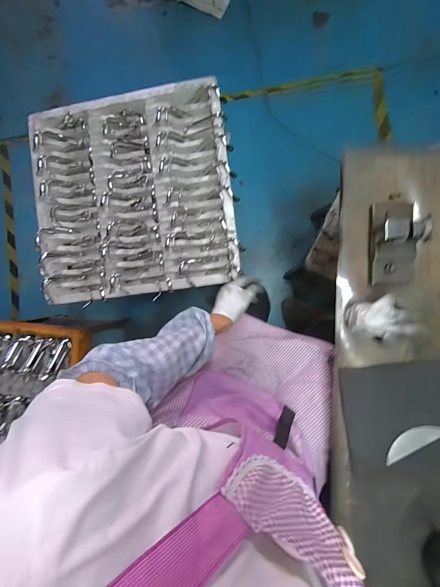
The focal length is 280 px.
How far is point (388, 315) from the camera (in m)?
0.406
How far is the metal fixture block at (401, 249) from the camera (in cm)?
43.3
